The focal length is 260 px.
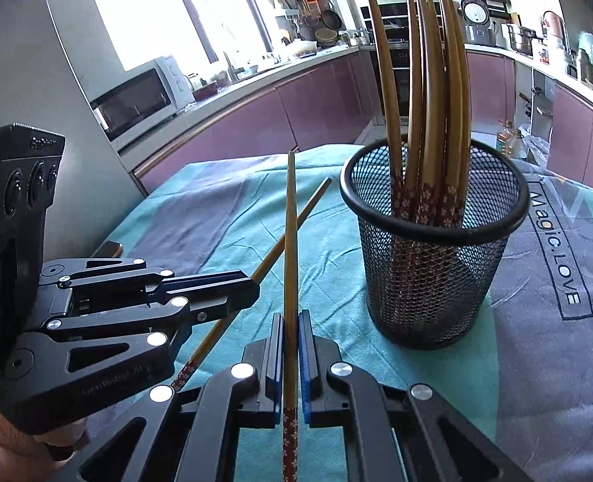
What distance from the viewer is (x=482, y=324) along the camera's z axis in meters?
0.129

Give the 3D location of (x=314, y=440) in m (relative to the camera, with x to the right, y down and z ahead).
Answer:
(0.011, 0.108, 0.112)

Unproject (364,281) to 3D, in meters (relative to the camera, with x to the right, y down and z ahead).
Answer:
(0.050, 0.029, 0.184)

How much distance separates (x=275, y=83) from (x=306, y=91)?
0.261m

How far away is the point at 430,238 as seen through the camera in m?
0.075

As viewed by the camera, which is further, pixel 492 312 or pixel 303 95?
pixel 303 95

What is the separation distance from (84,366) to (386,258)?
0.128 meters

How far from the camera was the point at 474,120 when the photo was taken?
165.0 cm

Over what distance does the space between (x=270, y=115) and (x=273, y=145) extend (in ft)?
0.424

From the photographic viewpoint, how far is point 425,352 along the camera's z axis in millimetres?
131

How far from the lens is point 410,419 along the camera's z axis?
56 mm

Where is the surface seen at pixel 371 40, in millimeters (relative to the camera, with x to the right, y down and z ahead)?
(688, -1817, 1762)

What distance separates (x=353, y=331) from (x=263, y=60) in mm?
1996

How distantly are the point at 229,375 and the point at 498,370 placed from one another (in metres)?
0.148

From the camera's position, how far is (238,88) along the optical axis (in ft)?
2.630

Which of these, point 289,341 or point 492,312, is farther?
point 492,312

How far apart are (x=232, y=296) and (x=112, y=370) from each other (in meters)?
0.078

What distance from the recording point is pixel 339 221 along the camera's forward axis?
0.237 metres

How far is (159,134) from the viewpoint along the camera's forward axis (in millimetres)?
594

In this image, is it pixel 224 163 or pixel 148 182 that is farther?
pixel 148 182

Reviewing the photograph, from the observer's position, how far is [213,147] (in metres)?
0.756

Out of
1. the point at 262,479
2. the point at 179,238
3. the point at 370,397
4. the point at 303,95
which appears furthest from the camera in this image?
the point at 303,95

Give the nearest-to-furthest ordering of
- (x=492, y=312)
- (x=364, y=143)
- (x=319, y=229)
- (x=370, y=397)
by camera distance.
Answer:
1. (x=370, y=397)
2. (x=492, y=312)
3. (x=319, y=229)
4. (x=364, y=143)
